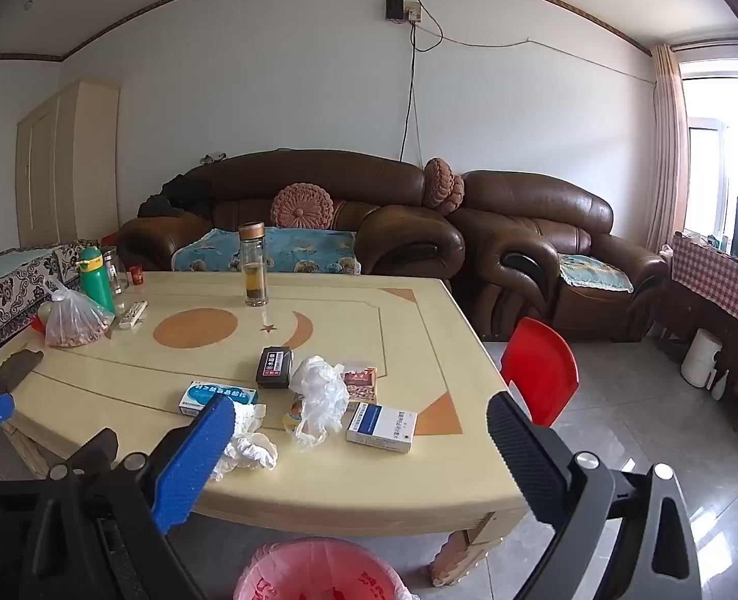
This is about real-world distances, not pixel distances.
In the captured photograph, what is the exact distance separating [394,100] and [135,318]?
2.03m

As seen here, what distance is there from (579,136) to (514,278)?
1639mm

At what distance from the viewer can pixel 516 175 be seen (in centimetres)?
188.9

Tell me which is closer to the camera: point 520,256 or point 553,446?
point 553,446

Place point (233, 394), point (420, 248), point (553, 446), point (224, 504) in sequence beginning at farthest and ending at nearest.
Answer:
point (420, 248) → point (233, 394) → point (224, 504) → point (553, 446)

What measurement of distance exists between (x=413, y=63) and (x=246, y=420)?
7.673ft

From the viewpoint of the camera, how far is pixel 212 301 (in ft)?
2.51

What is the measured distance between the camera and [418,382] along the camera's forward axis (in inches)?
20.15

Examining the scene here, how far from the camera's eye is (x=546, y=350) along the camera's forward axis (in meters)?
0.64

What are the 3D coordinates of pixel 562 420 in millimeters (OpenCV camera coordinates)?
(773, 471, 1015)

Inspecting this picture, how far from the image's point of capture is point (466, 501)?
0.30 meters

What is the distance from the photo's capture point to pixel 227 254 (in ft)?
4.55

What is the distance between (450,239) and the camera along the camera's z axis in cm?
132.9

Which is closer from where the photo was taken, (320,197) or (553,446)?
(553,446)

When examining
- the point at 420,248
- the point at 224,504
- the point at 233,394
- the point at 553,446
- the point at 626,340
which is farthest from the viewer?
the point at 626,340

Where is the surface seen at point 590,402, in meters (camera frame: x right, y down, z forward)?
(0.994, 0.451, 1.100)

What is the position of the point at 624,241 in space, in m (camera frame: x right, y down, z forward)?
(1.859, -0.432, 1.703)

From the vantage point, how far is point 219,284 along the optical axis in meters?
0.87

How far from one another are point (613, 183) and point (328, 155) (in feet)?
7.76

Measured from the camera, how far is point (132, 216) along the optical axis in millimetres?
2144

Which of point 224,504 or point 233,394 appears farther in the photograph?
point 233,394

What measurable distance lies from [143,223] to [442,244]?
1.55 metres

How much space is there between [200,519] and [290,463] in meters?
0.57
